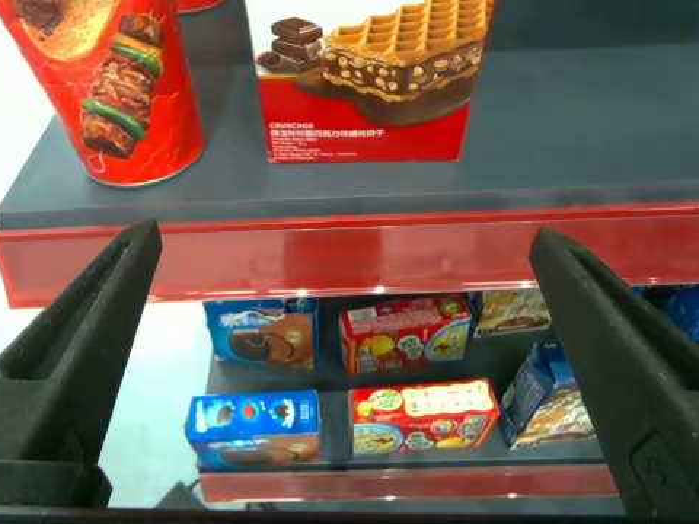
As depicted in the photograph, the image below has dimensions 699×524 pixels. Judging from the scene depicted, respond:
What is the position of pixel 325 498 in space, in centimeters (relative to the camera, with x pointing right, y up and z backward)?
(-2.6, -26.4, -52.9)

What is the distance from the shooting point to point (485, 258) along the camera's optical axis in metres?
0.217

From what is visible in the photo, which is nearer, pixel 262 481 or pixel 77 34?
pixel 77 34

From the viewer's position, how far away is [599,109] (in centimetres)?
26.1

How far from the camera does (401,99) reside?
0.201 metres

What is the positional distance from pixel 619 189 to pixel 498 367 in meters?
0.401

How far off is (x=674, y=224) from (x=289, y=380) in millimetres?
447

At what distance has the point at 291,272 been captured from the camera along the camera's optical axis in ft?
0.701

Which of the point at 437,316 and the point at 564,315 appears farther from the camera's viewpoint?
the point at 437,316

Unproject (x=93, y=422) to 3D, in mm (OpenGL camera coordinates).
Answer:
(-47, -30, -84)

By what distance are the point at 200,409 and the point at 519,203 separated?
378 mm

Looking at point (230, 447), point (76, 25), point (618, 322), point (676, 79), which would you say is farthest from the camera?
point (230, 447)

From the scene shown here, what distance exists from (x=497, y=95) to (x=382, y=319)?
1.032 ft

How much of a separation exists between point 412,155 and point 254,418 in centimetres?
33.8

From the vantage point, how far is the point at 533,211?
21.4cm

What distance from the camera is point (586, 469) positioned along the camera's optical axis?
0.525 m

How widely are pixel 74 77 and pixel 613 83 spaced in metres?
0.274

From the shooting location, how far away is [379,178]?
0.218 metres

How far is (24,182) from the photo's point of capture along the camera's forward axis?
21.7cm

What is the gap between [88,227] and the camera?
20.4 centimetres

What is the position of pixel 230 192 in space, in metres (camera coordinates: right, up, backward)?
(-0.052, 0.031, -0.210)

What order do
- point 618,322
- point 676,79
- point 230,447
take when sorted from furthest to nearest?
point 230,447
point 676,79
point 618,322

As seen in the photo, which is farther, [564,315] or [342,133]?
[342,133]
